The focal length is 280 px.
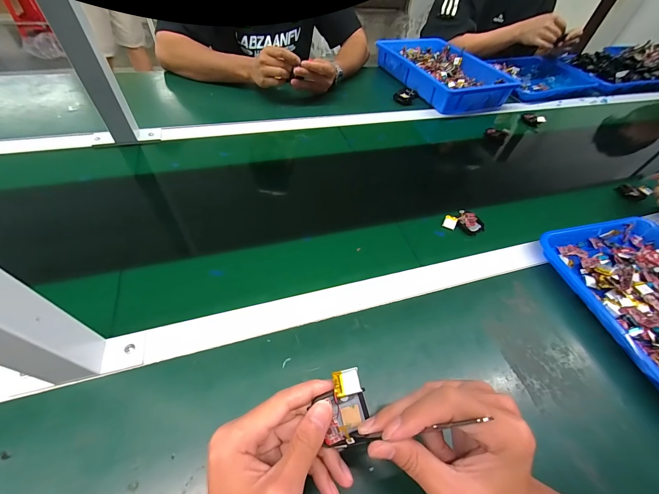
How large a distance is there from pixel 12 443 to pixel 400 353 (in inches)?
15.28

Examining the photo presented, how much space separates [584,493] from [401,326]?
227mm

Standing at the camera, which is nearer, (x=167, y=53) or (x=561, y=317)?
(x=561, y=317)

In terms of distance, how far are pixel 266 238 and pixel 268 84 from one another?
46.6cm

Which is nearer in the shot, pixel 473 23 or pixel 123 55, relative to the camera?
pixel 473 23

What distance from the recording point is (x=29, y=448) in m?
0.26

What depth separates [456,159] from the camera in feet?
4.37

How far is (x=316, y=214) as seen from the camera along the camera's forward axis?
0.94m

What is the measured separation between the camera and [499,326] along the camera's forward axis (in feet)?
1.23

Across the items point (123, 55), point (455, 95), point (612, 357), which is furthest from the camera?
point (123, 55)

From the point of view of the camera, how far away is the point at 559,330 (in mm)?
382

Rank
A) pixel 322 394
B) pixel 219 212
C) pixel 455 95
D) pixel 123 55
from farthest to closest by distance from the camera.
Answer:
pixel 123 55, pixel 219 212, pixel 455 95, pixel 322 394

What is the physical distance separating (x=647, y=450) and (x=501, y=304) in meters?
0.19

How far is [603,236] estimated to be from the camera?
0.48 meters

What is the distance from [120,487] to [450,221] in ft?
1.71

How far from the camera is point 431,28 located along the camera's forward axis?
1009 mm

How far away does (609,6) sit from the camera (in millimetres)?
1474

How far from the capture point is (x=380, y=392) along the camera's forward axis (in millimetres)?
311

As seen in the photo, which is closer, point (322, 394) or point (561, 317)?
point (322, 394)

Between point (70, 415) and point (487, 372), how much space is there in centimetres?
44.5

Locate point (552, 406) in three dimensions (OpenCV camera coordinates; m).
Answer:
(0.251, 0.181, 0.319)

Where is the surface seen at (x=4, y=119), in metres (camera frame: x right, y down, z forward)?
(-0.635, -0.249, 0.554)

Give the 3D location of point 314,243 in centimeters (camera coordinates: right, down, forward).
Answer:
(-2.4, -0.6, 43.6)
